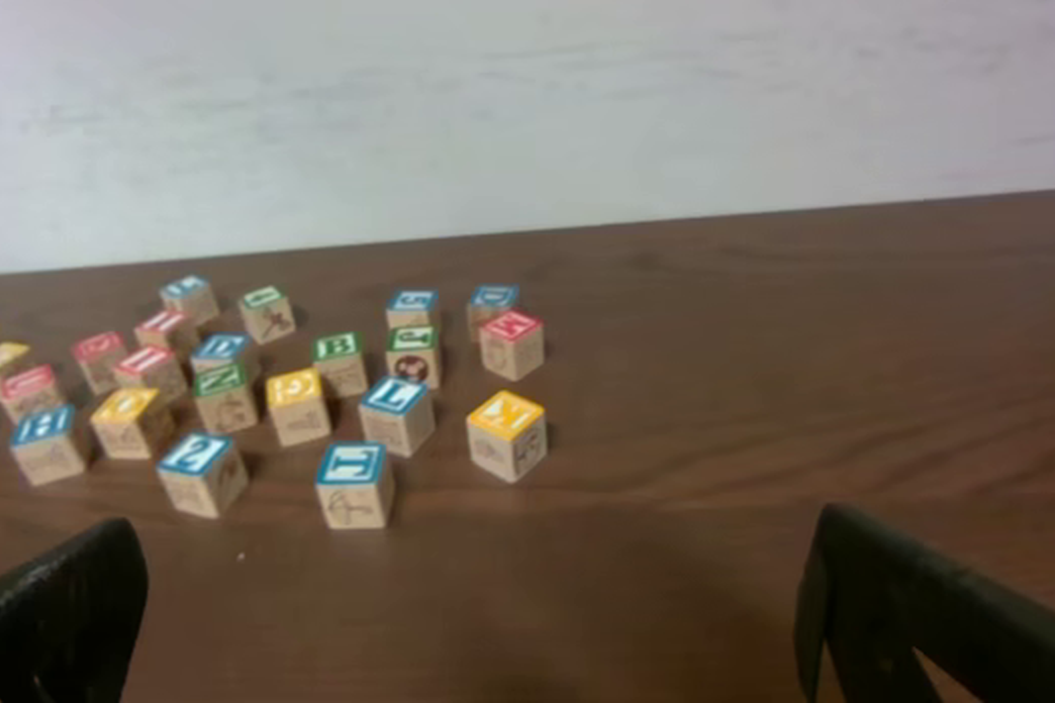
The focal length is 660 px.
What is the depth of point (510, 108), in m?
0.56
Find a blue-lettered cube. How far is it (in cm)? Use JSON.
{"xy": [199, 469], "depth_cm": 32.6}
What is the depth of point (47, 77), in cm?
56.7
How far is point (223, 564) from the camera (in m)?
0.31
